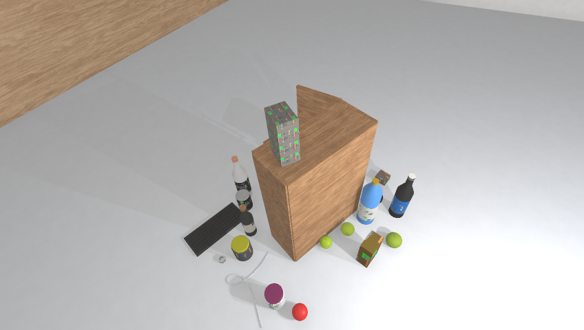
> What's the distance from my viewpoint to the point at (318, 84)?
221 centimetres.
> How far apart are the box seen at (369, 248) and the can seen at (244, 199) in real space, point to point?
64 centimetres.
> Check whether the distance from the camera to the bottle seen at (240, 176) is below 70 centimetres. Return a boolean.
False
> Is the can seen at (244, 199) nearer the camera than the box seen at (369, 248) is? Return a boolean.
False
